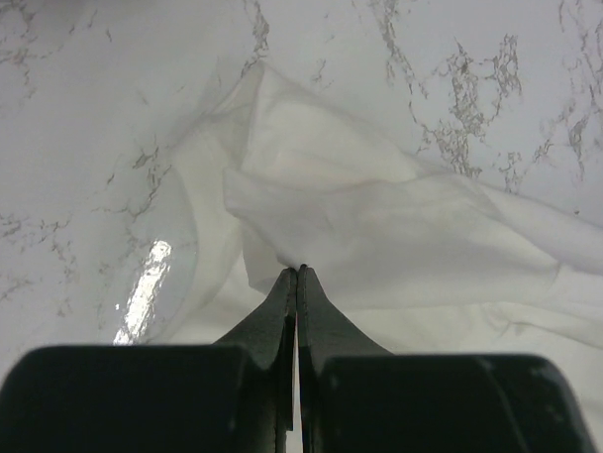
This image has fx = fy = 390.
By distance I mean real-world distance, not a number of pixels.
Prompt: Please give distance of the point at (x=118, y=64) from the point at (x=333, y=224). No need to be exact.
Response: About 17 cm apart.

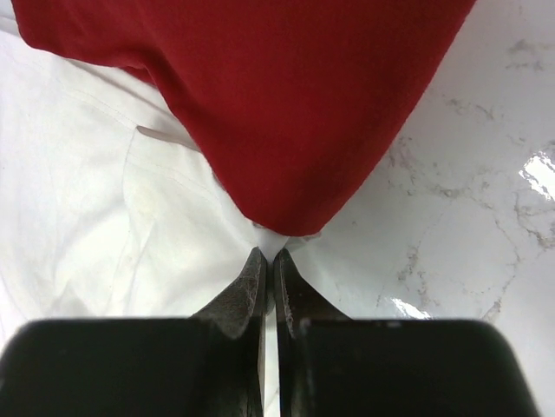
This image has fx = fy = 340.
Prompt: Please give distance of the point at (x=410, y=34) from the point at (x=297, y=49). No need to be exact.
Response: About 3 cm apart.

